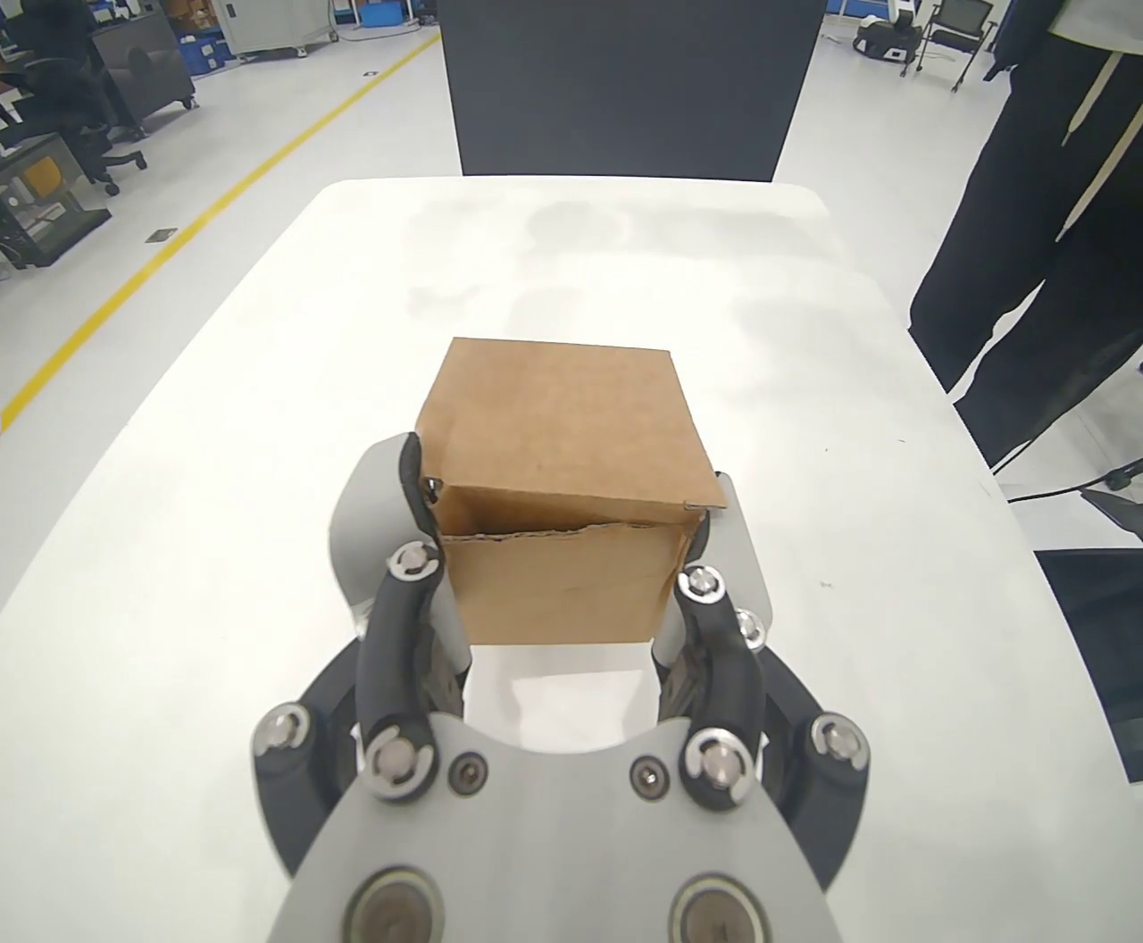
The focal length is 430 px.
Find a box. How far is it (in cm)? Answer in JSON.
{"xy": [577, 482], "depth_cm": 10.5}
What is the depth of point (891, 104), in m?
3.054
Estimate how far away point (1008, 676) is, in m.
0.187
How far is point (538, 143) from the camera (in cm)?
93.2
